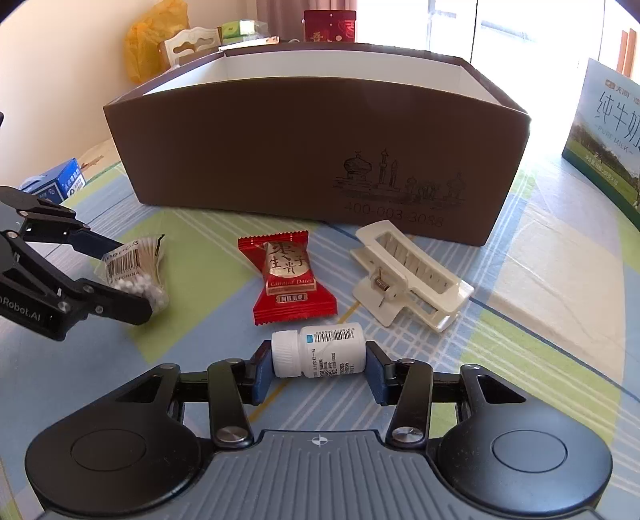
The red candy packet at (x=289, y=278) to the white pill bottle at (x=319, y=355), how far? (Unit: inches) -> 2.2 in
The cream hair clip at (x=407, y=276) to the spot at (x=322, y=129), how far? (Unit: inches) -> 4.0 in
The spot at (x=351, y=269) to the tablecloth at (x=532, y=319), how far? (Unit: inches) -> 5.3 in
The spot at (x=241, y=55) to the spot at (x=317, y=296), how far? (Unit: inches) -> 14.3 in
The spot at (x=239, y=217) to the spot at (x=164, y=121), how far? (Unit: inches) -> 4.0 in
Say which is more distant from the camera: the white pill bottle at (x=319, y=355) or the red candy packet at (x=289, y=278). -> the red candy packet
